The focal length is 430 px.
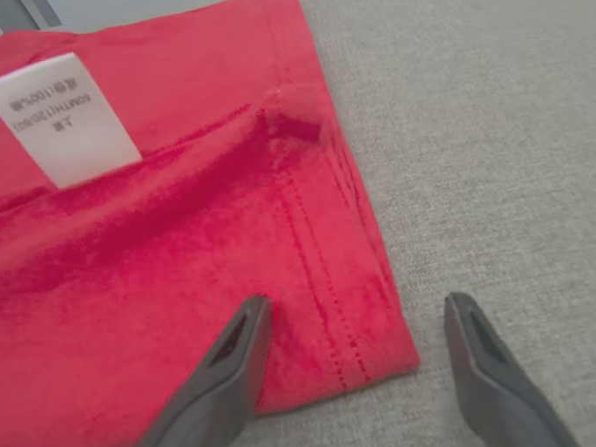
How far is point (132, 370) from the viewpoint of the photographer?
0.107m

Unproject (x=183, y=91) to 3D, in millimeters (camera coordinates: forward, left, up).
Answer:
(186, 45, 52)

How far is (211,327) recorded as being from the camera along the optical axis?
0.111 metres

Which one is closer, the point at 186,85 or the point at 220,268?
the point at 220,268

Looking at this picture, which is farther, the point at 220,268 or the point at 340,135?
the point at 340,135

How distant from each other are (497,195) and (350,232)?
0.152 feet

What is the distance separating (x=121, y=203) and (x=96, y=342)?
0.041 metres

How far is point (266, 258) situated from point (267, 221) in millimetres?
13

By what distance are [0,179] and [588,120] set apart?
0.671 feet

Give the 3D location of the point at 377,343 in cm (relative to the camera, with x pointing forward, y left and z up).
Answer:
(10.0, -1.9, -2.9)

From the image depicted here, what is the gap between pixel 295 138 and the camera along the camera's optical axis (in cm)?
14.4

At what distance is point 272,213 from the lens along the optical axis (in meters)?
0.130

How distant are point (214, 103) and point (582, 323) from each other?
0.473 ft

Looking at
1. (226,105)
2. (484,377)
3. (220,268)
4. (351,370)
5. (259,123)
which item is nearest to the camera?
(484,377)

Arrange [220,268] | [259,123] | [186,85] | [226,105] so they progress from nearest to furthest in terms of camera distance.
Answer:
[220,268], [259,123], [226,105], [186,85]

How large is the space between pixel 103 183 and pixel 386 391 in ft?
0.349

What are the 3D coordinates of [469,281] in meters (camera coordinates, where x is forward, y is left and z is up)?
(0.107, -0.045, -0.015)

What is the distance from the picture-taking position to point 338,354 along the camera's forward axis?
100mm

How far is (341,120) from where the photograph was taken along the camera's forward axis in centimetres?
16.1

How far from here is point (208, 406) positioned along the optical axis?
0.073 m

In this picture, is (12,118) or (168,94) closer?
(12,118)

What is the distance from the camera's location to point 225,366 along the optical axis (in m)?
0.082

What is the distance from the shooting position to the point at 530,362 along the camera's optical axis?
9.1 cm
